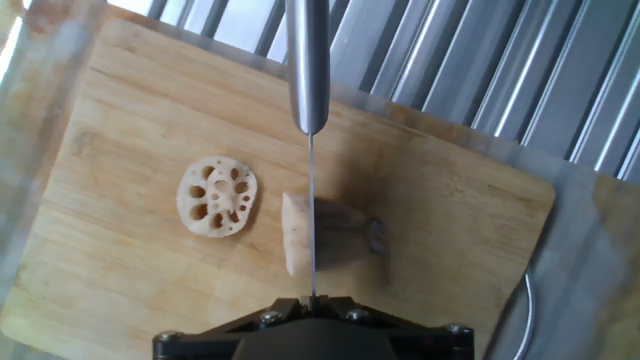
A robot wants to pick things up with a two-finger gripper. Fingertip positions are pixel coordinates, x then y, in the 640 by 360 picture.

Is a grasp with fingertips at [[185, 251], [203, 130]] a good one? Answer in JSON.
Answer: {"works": true}

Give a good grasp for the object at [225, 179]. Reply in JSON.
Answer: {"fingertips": [[196, 144], [243, 246]]}

